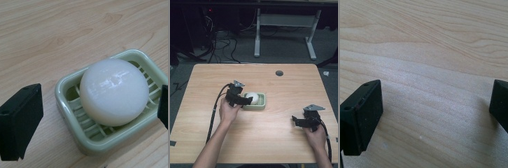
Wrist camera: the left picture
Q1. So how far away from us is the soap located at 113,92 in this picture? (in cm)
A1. 13.5 cm

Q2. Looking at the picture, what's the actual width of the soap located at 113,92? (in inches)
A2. 2.5 in

